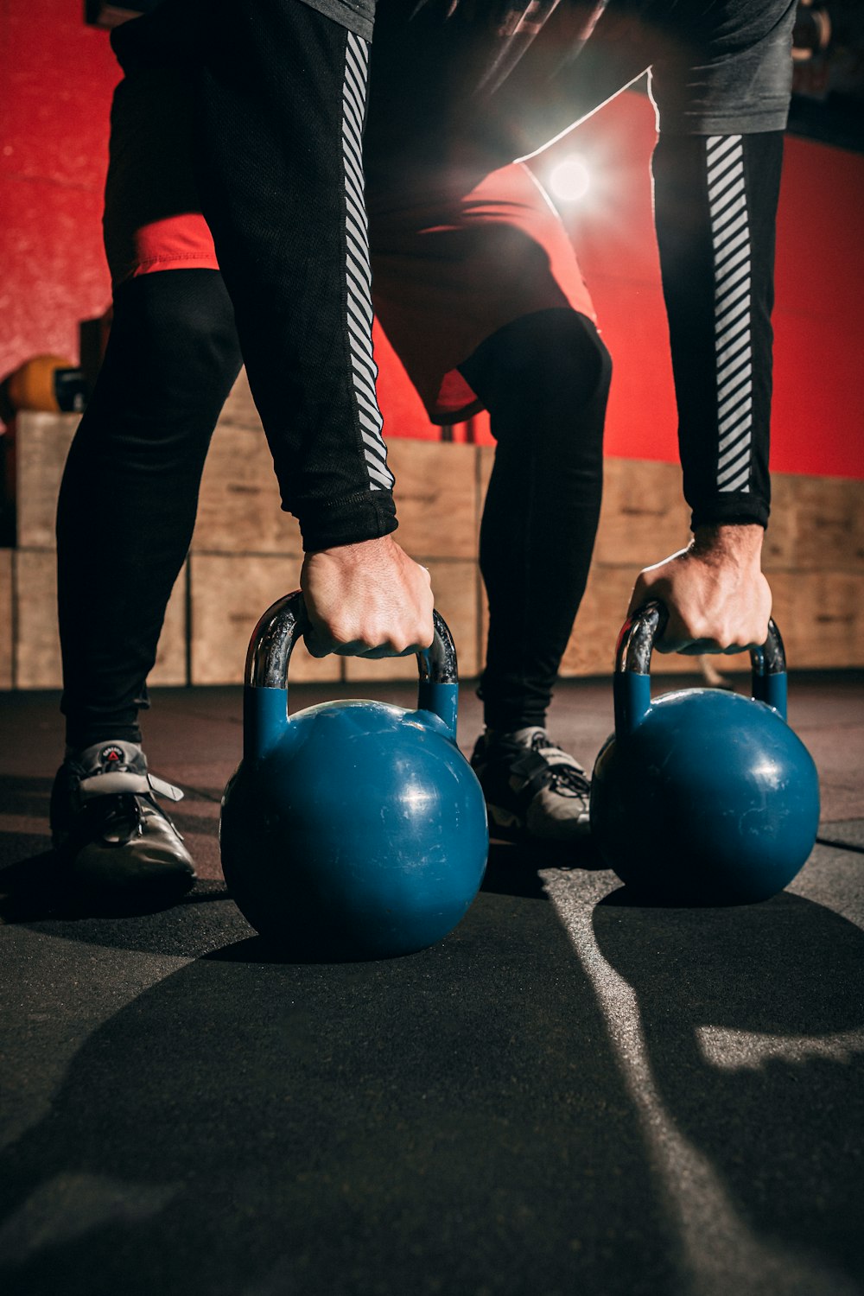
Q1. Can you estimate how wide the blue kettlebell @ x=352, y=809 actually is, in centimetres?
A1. 20.0

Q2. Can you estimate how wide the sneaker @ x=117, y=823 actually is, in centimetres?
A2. 12.2

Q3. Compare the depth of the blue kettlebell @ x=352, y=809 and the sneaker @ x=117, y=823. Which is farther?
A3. sneaker

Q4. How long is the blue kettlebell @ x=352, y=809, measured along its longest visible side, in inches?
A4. 11.1

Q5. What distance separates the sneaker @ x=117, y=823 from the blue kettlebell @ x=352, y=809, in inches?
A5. 12.6

